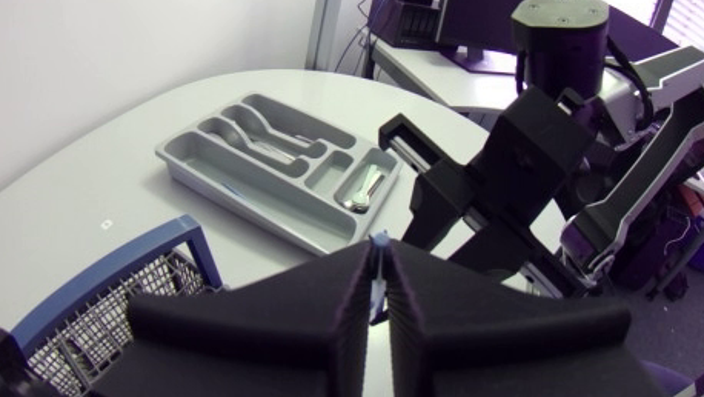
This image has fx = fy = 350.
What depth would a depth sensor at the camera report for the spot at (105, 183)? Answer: 19.5 inches
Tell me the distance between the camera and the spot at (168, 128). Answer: 25.5 inches
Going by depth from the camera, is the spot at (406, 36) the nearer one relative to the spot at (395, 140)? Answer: no
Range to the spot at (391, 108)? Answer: 34.8 inches
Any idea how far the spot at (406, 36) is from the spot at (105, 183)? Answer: 48.0 inches
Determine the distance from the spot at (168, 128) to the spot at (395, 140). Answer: 23.9 inches
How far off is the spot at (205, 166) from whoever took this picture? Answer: 22.7 inches
